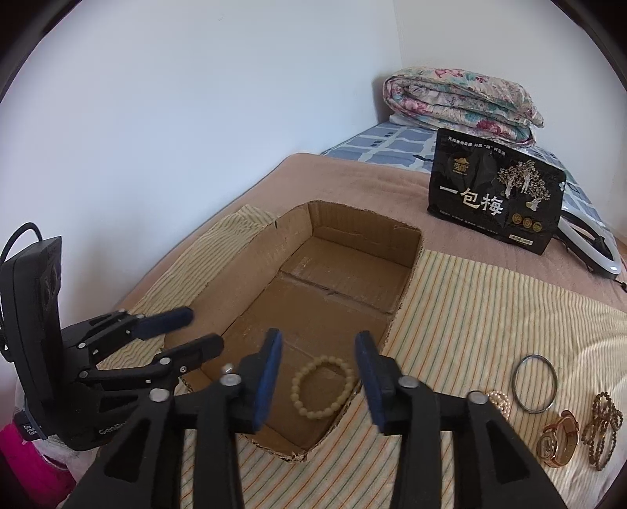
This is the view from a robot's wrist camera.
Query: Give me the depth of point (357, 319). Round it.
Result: Roughly 25 cm from the viewpoint.
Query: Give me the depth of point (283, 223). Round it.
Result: Roughly 30 cm from the viewpoint.
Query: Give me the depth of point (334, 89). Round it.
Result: Roughly 64 cm from the viewpoint.
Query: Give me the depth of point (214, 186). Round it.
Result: Roughly 46 cm from the viewpoint.
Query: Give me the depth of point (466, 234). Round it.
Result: Roughly 33 cm from the viewpoint.
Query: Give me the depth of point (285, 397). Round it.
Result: Roughly 20 cm from the viewpoint.
